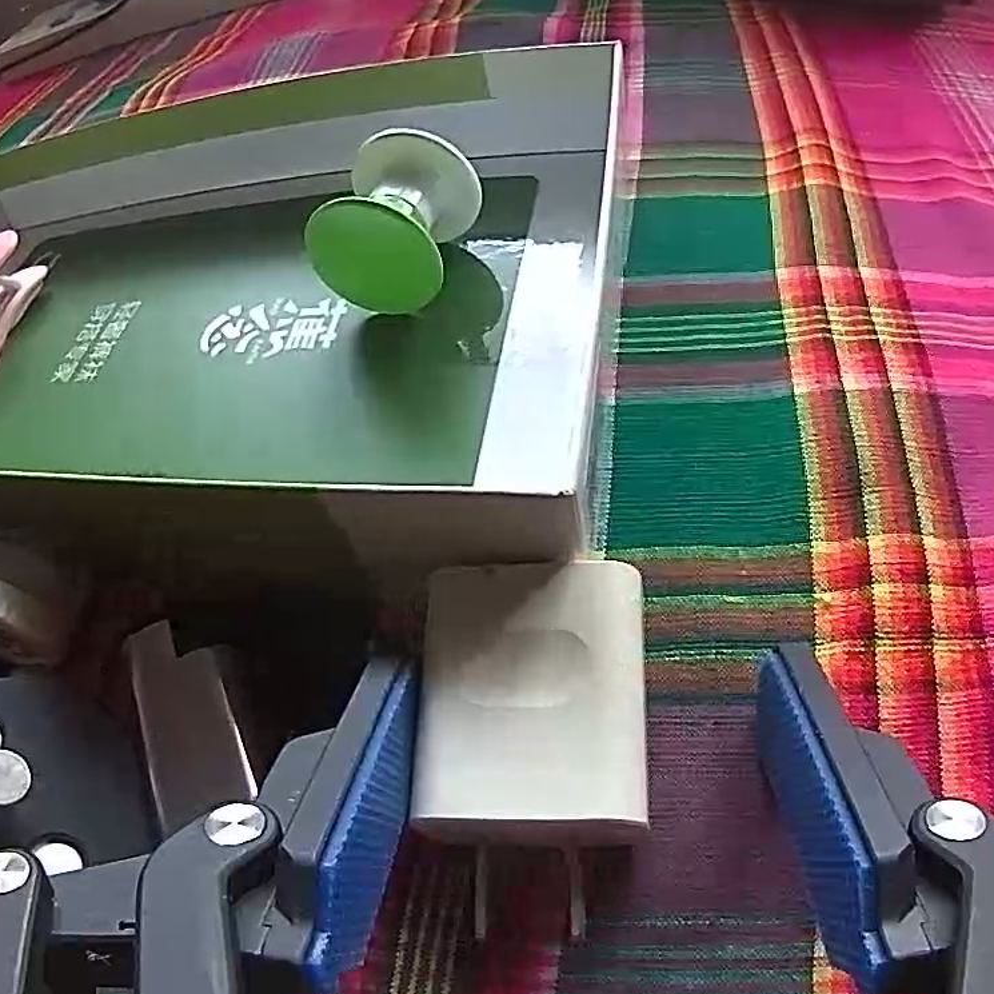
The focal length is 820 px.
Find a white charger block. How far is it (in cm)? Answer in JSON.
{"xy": [534, 709], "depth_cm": 10.7}
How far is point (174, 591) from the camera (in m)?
0.143
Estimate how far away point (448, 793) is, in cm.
10.1
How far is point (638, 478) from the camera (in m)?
0.155
